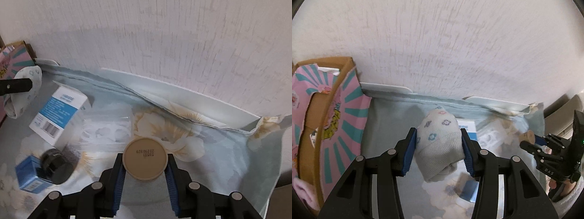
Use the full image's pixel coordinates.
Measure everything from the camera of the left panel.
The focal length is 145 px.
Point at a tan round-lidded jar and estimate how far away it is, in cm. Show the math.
Location: (144, 159)
Edges: (128, 144), (162, 173)
Size in the image = sqrt((162 - 128)^2 + (173 - 144)^2) = 45 px
True size: about 3.2 cm
Depth = focal length * true size / size in the image = 145 * 3.2 / 45 = 10.3 cm
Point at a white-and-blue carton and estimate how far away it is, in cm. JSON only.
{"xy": [61, 114], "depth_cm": 19.9}
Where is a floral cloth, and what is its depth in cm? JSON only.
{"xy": [226, 161], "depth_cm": 18.4}
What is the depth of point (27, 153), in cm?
18.0
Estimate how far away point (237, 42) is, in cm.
9.8
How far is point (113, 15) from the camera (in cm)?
12.9
